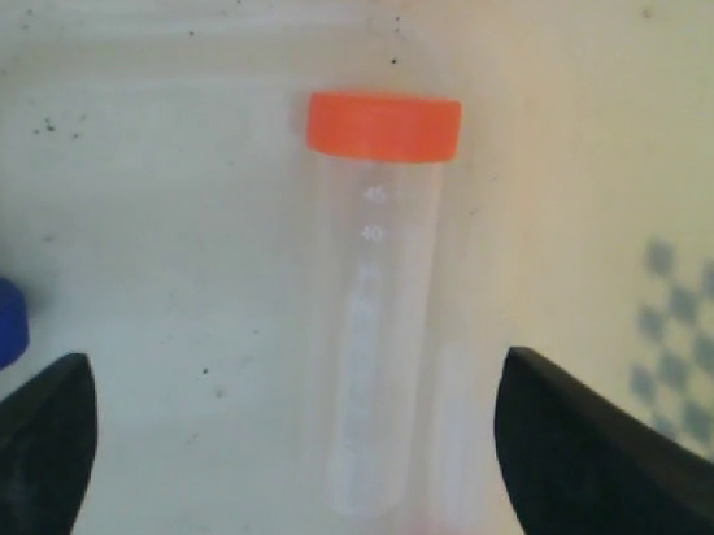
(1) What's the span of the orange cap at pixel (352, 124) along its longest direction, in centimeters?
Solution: 3.6 cm
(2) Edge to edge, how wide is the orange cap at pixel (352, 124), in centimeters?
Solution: 1.5 cm
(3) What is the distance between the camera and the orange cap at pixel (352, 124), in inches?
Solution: 5.7 in
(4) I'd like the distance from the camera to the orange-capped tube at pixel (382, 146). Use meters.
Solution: 0.147 m
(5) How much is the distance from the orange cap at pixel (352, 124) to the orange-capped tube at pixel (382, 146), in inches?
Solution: 0.3 in
